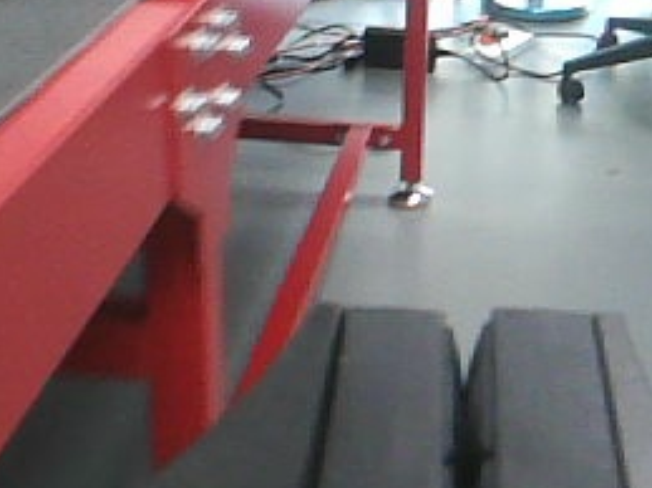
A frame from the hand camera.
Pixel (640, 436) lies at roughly 10 cm from the camera.
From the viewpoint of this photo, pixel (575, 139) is 253 cm away.
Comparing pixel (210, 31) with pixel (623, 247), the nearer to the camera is pixel (210, 31).
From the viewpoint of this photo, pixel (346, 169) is 207 cm away.
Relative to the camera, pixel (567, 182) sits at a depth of 236 cm.
